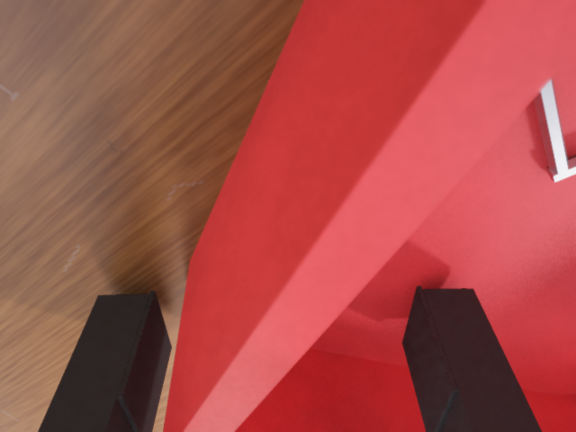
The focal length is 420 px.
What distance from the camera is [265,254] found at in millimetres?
47

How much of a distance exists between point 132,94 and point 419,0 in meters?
0.06

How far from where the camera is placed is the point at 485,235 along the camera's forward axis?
0.10 m

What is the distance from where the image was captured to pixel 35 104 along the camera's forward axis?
0.242ft

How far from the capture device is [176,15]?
0.07 meters

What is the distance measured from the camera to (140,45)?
6.8cm

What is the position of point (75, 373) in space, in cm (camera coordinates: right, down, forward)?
(-4.4, 3.3, 8.8)

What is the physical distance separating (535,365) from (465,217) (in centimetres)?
8.4

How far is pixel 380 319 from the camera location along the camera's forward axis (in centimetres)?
11.9

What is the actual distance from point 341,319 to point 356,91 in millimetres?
92

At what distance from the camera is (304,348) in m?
0.05

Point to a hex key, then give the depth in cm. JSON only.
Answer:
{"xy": [553, 134], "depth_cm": 7.6}

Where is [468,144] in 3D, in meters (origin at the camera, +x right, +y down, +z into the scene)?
(0.012, -0.005, 0.029)

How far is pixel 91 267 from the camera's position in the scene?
0.339 feet

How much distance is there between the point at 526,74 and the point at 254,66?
0.05 metres
